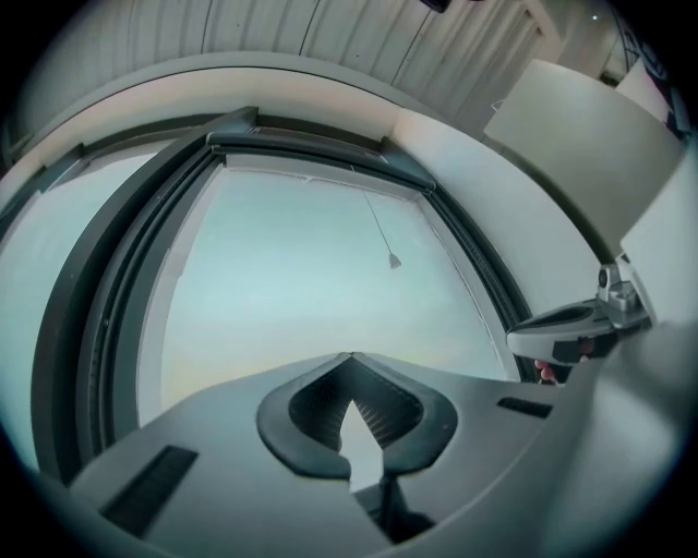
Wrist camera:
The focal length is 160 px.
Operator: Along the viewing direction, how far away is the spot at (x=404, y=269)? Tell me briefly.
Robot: Close to 39.8 cm.
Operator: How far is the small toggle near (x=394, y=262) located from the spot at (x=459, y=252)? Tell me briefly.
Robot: 28.1 cm
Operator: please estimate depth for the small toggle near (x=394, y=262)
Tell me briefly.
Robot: Close to 40.1 cm.
